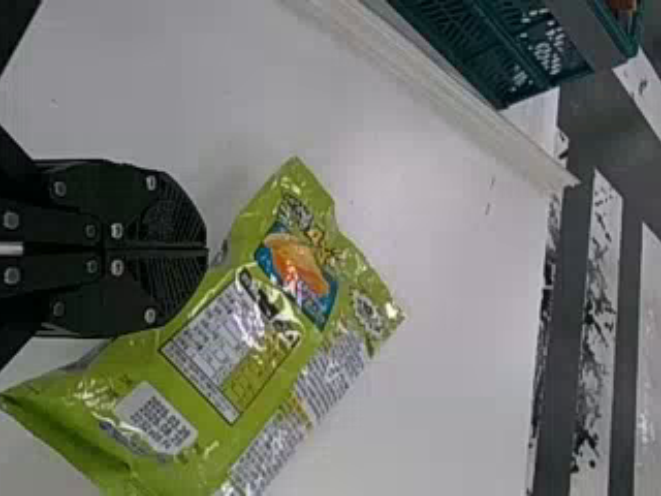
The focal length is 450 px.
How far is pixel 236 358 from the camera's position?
0.268 m

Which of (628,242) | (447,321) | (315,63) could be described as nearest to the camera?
(315,63)

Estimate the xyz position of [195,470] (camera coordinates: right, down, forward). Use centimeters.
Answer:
(-7.3, 12.1, 24.5)

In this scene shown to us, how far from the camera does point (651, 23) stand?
11.417ft

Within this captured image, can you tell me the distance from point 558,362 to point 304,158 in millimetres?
2092

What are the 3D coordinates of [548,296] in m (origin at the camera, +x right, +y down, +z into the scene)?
(1.019, 0.228, 2.059)

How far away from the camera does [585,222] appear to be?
7.817ft

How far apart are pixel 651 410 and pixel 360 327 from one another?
316.6cm

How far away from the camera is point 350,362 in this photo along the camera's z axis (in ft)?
1.109

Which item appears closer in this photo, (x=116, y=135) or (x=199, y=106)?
(x=116, y=135)

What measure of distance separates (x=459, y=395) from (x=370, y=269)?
0.197 meters

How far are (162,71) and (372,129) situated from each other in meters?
0.197

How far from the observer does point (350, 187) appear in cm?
40.8

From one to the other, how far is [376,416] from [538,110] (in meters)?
0.504

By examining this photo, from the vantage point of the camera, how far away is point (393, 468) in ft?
1.323

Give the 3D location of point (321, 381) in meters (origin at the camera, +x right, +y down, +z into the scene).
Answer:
(-0.006, 0.094, 0.315)

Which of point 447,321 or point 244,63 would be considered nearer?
point 244,63

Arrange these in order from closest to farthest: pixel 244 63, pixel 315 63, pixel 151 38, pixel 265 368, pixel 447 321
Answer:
pixel 265 368, pixel 151 38, pixel 244 63, pixel 315 63, pixel 447 321

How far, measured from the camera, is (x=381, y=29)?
1.339 ft

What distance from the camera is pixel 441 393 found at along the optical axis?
17.78 inches

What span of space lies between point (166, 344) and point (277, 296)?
73mm

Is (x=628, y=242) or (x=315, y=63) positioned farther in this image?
(x=628, y=242)

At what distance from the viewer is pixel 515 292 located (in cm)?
55.3
